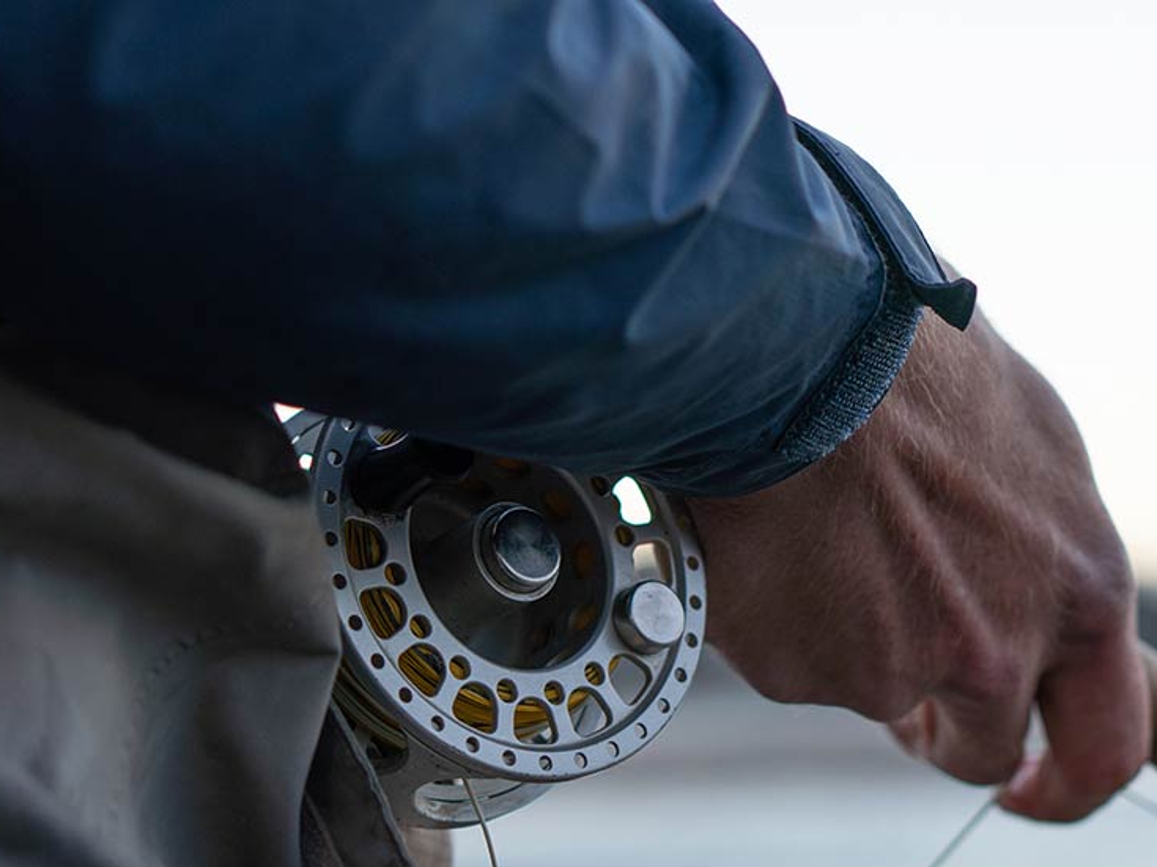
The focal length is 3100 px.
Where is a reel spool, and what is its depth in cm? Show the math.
Location: (496, 614)
Opposite edges: (287, 427), (654, 737)
Size in the image = sqrt((654 - 287)^2 + (737 - 427)^2) = 480 px
Physical size: about 10.5 cm
Distance from the camera = focal length * physical size / size in the image = 3100 * 10.5 / 480 = 67.8 cm
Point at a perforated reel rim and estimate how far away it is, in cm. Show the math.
Location: (484, 671)
Opposite edges: (325, 542), (677, 707)
Size in the image = sqrt((677 - 325)^2 + (707 - 542)^2) = 389 px
Physical size: about 8.4 cm
Distance from the camera = focal length * physical size / size in the image = 3100 * 8.4 / 389 = 66.9 cm
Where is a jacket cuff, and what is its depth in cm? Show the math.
Location: (861, 348)
Opposite edges: (759, 490), (910, 216)
Size in the image = sqrt((910 - 759)^2 + (490 - 216)^2) = 313 px
Physical size: about 6.6 cm
Distance from the camera = focal length * physical size / size in the image = 3100 * 6.6 / 313 = 65.4 cm
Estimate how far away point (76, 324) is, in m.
0.56
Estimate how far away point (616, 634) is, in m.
0.69
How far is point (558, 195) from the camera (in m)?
0.56
